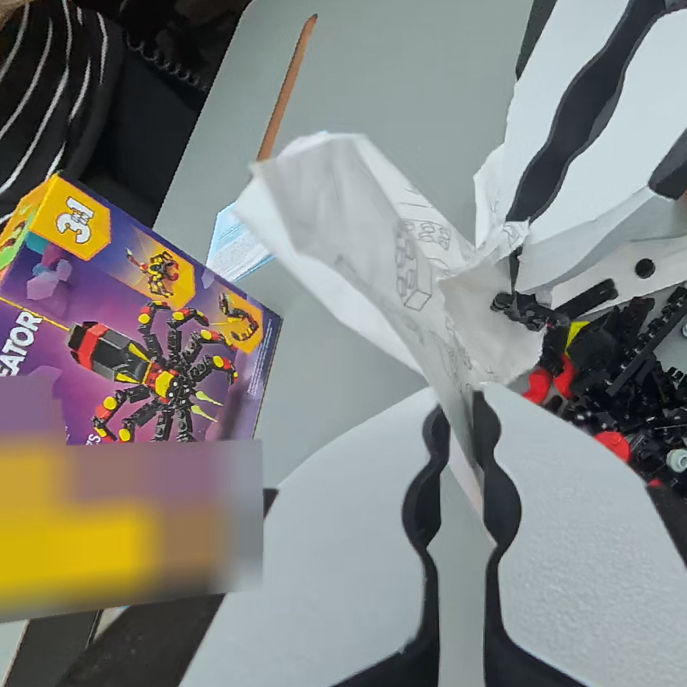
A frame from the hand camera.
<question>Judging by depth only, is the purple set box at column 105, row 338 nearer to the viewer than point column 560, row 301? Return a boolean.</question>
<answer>false</answer>
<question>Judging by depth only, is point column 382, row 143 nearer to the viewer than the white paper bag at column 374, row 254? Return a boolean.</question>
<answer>false</answer>
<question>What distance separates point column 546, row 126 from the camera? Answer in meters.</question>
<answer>That's 0.175 m.</answer>
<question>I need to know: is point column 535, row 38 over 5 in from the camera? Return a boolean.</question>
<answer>true</answer>
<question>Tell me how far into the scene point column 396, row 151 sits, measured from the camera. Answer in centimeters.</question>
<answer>The depth is 42.6 cm.</answer>
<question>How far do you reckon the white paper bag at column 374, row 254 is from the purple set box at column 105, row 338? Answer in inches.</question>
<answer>My estimate is 9.1 in.</answer>
